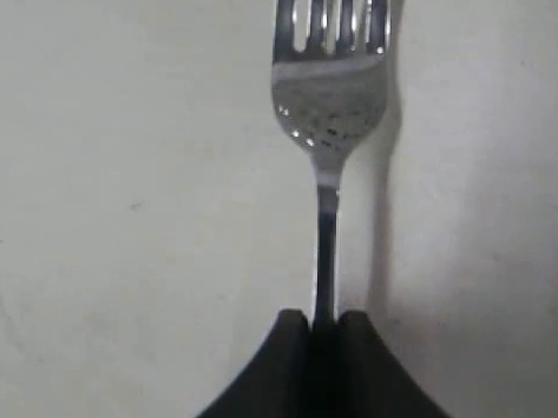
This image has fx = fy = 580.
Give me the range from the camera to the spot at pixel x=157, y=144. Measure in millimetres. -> That's 162 millimetres.
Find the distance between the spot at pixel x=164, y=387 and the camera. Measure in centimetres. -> 16.1 centimetres or so.
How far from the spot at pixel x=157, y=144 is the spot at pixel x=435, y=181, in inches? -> Roughly 3.0 inches in a straight line.
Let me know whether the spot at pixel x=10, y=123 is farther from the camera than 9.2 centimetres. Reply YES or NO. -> YES
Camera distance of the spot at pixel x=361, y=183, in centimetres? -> 13.7 centimetres, roughly.
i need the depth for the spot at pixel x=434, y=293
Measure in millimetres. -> About 129 millimetres from the camera.
